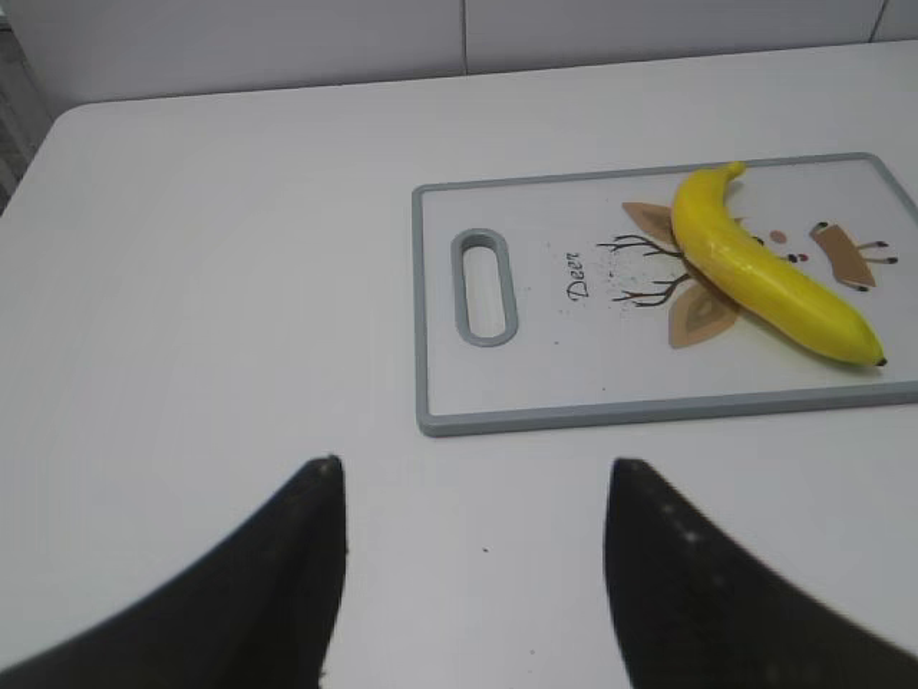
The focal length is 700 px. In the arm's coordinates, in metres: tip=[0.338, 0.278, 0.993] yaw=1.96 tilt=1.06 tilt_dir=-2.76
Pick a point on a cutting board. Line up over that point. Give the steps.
Cutting board: pixel (610, 333)
Spot straight below the gripper: below the image
Offset right in the image ≈ 0.092 m
Offset up in the image ≈ 0.235 m
Image right, in the arm's axes = (cos(yaw), sin(yaw)) = (cos(1.96), sin(1.96)) = (-0.379, 0.925)
Image up, in the arm's axes = (-sin(yaw), cos(yaw)) = (-0.925, -0.379)
Move = offset right × image right + offset up × image up = 0.092 × (-0.379, 0.925) + 0.235 × (-0.925, -0.379) = (-0.252, -0.004) m
New position = tip + move = (0.338, 0.278) + (-0.252, -0.004) = (0.086, 0.274) m
Distance to move = √((-0.252)² + (-0.004)²) = 0.252 m
Lined up to begin with (within 0.02 m)? 0.252 ≥ 0.02, so no
